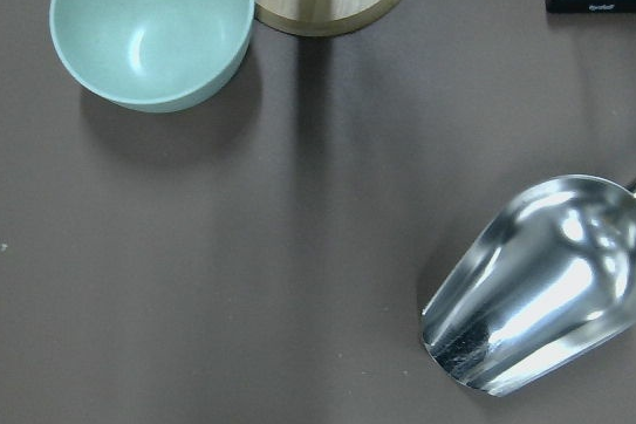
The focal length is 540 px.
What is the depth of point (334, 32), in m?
0.39
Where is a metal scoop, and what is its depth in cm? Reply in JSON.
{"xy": [561, 273], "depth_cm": 33.1}
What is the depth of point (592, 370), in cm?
34.4
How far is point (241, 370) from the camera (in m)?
0.36
